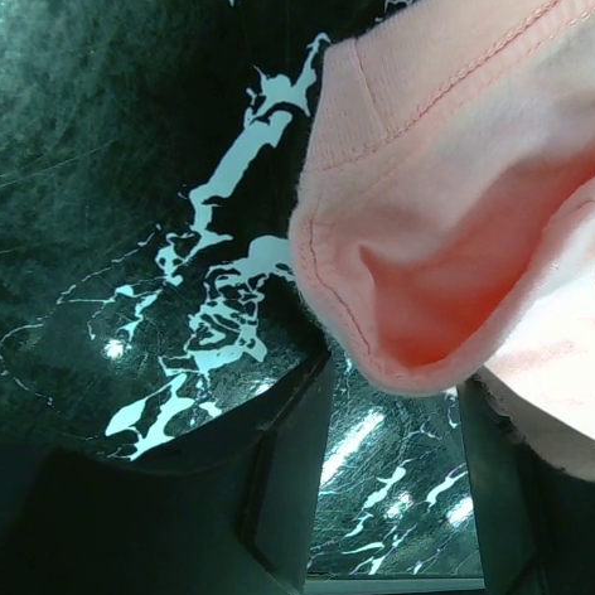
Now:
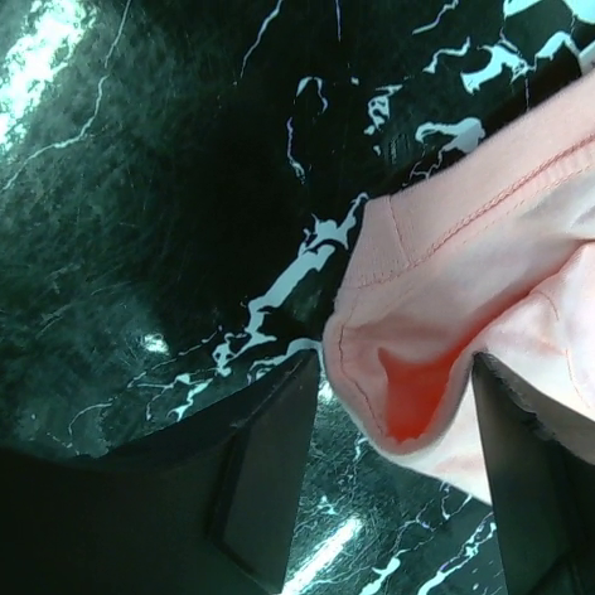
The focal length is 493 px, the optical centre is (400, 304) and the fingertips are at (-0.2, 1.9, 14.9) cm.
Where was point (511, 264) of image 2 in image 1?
[523, 131]
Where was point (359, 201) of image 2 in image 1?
[318, 45]
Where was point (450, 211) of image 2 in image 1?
[439, 57]
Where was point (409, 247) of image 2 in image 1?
[385, 111]
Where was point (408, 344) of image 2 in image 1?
[396, 239]
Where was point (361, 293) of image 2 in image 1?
[328, 176]
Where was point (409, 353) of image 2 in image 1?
[397, 250]
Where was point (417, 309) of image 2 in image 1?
[403, 194]
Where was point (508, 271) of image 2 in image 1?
[520, 141]
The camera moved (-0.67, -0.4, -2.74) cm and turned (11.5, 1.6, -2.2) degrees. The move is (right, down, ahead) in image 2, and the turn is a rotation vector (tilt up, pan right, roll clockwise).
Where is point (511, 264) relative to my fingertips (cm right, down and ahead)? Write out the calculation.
Match in image 1: (523, 131)
Lens distortion: small
Corrected for the turn = (523, 131) rotated by (-11.5, -1.6, 2.2) degrees = (507, 241)
Disparity in y = 241 - 264 = -23 px
Pixels from centre = 241 - 304 = -63 px
Depth = (focal length * move down - pixels from centre * move ahead) / disparity = (493 * (-0.4) - (-63) * (-2.74)) / (-23) = (-197.2 - 172.62) / (-23) = -369.82 / (-23) = 16.1 cm
Right of the camera = (x - centre x) * depth / focal length = (511 - 400) * 16.1 / 493 = 3.6 cm
Down from the camera = (y - centre y) * depth / focal length = (264 - 304) * 16.1 / 493 = -1.3 cm
Offset = (right, down, depth) - fingertips = (3.6, -1.3, 16.1) - (-0.2, 1.9, 14.9) = (3.8, -3.2, 1.2) cm
Would closing now pinch that exact spot? no
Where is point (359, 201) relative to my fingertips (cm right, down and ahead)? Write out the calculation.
Match in image 1: (318, 45)
Lens distortion: small
Corrected for the turn = (318, 45) rotated by (-11.5, -1.6, 2.2) degrees = (318, 157)
Disparity in y = 157 - 201 = -44 px
Pixels from centre = 157 - 304 = -147 px
Depth = (focal length * move down - pixels from centre * move ahead) / disparity = (493 * (-0.4) - (-147) * (-2.74)) / (-44) = (-197.2 - 402.78) / (-44) = -599.98 / (-44) = 13.6 cm
Right of the camera = (x - centre x) * depth / focal length = (359 - 400) * 13.6 / 493 = -1.1 cm
Down from the camera = (y - centre y) * depth / focal length = (201 - 304) * 13.6 / 493 = -2.8 cm
Offset = (right, down, depth) - fingertips = (-1.1, -2.8, 13.6) - (-0.2, 1.9, 14.9) = (-0.9, -4.7, -1.3) cm
Would closing now pinch that exact spot? no
